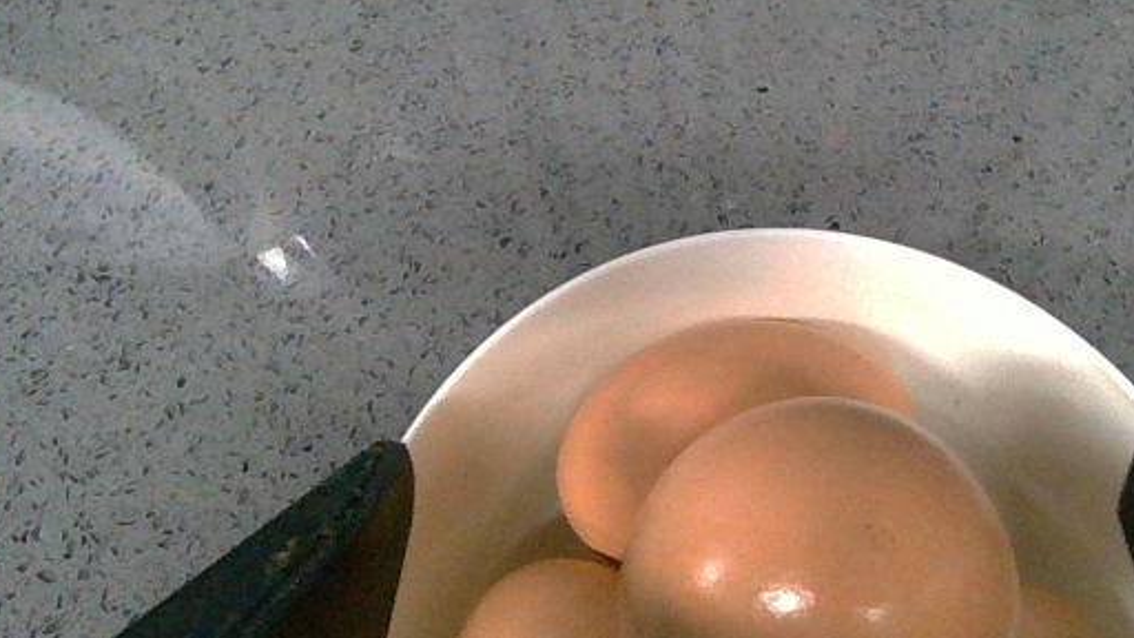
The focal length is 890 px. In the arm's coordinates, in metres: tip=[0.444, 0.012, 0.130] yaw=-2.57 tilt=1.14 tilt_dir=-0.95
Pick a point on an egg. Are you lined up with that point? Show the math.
Egg: at (820, 585)
Spot straight below the gripper: (750, 472)
Gap right in the picture ≈ 0.006 m
Gap up in the picture ≈ -0.016 m
Picture right, in the arm's axes = (cos(yaw), sin(yaw)) = (cos(-2.57), sin(-2.57)) = (-0.841, -0.541)
Picture up, in the arm's axes = (-sin(yaw), cos(yaw)) = (0.541, -0.841)
Move = gap right · picture right + gap up · picture up = 0.006 · (-0.841, -0.541) + (-0.016) · (0.541, -0.841) = (-0.014, 0.010) m
New position = tip + move = (0.444, 0.012) + (-0.014, 0.010) = (0.430, 0.022) m
Distance to move = √((-0.014)² + 0.010²) = 0.017 m
Lined up (within 0.02 m)? 0.017 < 0.02, so yes
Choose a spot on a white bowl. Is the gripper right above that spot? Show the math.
White bowl: at (1042, 417)
Spot straight below the gripper: (750, 472)
Gap right in the picture ≈ 0.043 m
Gap up in the picture ≈ 0.019 m
Picture right, in the arm's axes = (cos(yaw), sin(yaw)) = (cos(-2.57), sin(-2.57)) = (-0.841, -0.541)
Picture up, in the arm's axes = (-sin(yaw), cos(yaw)) = (0.541, -0.841)
Move = gap right · picture right + gap up · picture up = 0.043 · (-0.841, -0.541) + 0.019 · (0.541, -0.841) = (-0.026, -0.039) m
New position = tip + move = (0.444, 0.012) + (-0.026, -0.039) = (0.418, -0.027) m
Distance to move = √((-0.026)² + (-0.039)²) = 0.047 m
Lined up (within 0.02 m)? 0.047 ≥ 0.02, so no
